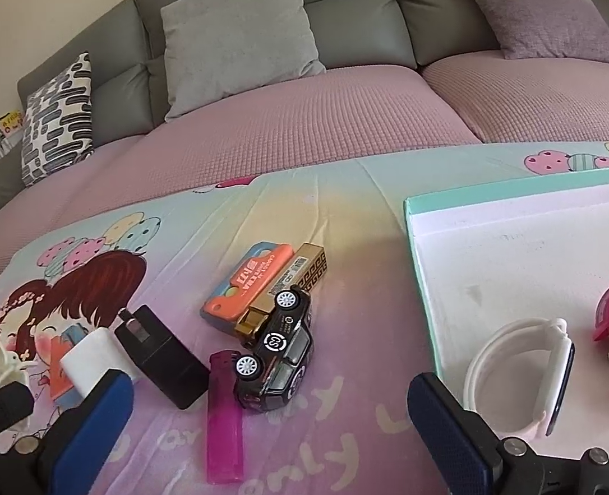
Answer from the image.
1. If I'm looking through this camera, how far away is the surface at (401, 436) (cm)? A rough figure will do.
14 cm.
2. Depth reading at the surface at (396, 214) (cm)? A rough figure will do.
26 cm.
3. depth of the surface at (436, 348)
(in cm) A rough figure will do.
14 cm.
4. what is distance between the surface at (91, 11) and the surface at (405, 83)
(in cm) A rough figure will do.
126 cm.
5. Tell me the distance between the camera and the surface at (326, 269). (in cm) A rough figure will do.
23 cm.
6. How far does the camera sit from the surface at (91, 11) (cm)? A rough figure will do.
94 cm.
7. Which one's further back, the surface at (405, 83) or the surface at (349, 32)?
The surface at (349, 32).
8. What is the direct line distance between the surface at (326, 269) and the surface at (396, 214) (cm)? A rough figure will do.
7 cm.
